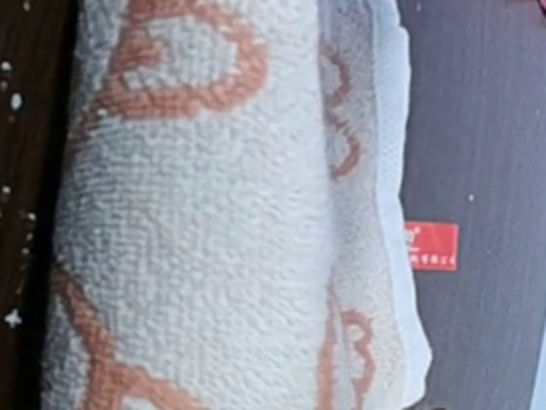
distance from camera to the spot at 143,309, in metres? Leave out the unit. 0.089
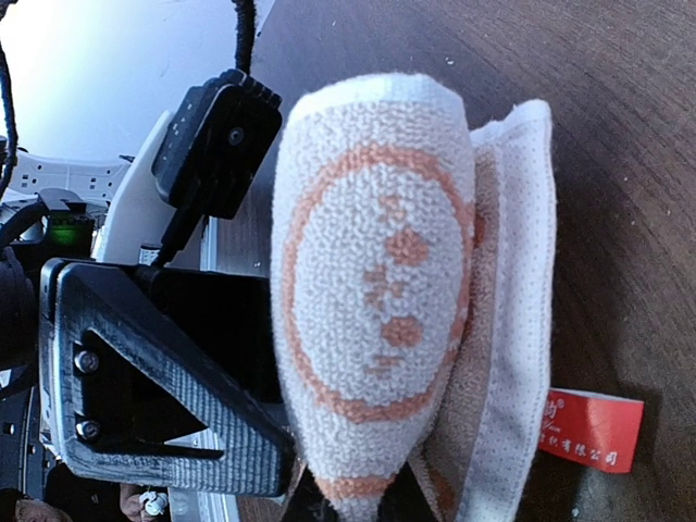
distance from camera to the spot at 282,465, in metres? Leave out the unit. 0.075
